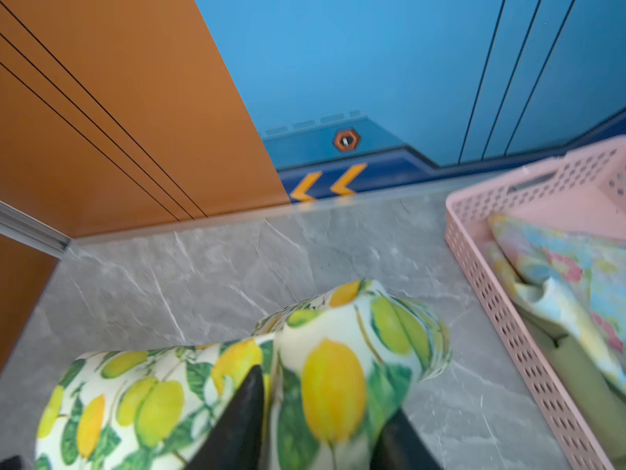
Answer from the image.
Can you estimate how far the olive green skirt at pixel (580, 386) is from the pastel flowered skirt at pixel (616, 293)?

I get 16.1 centimeters.

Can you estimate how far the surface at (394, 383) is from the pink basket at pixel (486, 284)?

I get 32.3 centimeters.

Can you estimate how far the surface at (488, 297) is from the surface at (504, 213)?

I get 14.8 centimeters.

